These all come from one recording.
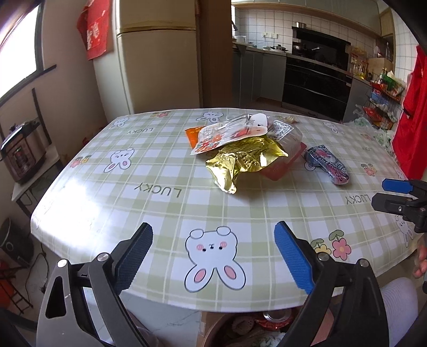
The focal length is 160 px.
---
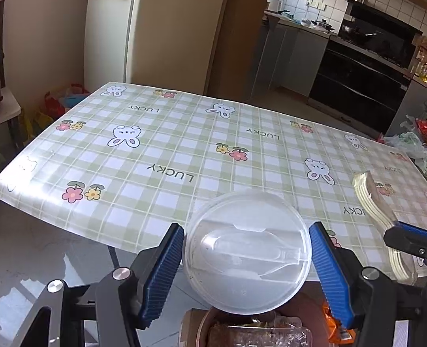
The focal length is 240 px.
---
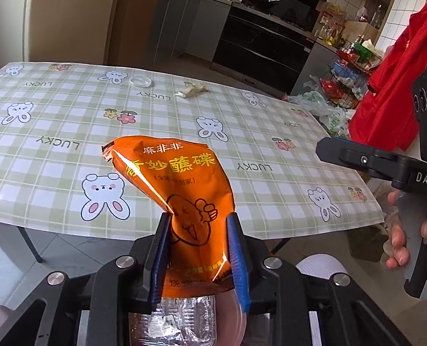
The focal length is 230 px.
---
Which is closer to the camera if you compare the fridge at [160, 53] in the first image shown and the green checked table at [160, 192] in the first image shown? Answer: Going with the green checked table.
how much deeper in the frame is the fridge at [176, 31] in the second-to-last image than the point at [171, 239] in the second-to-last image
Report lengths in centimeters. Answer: Roughly 73.3 cm farther from the camera.
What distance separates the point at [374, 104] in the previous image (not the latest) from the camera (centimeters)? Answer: It's 192.4 cm away.
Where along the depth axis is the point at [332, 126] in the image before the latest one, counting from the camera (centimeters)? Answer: Somewhere near 207.3 cm.
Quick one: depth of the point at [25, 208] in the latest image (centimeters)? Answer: Estimated at 26.4 cm.
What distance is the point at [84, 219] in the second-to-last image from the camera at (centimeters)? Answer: The point at [84, 219] in the second-to-last image sits about 35.7 cm away.
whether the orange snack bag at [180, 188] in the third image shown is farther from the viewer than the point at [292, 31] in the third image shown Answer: No
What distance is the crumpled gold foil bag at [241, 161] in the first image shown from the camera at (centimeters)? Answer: About 25.7 cm.
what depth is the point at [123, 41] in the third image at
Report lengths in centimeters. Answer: I'd estimate 102.0 cm.
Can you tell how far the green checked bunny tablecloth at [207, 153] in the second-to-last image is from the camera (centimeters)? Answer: That's 54.3 cm.
